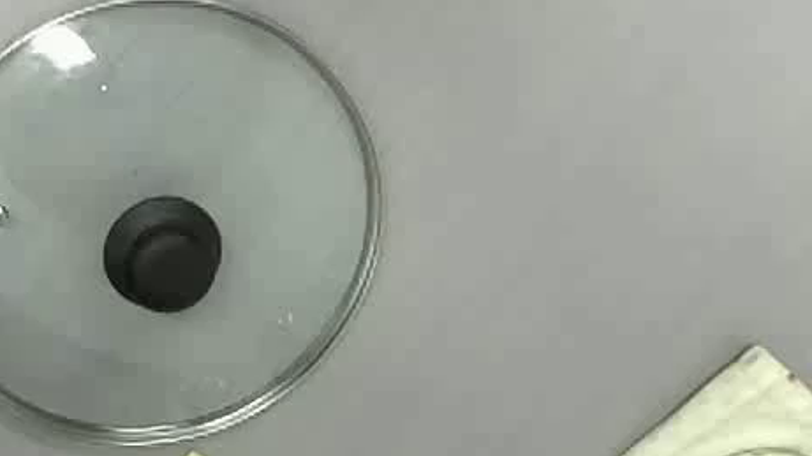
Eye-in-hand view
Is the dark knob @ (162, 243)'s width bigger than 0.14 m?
nope
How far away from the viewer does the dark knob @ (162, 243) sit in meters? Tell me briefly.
The camera sees the dark knob @ (162, 243) at a depth of 0.622 m.
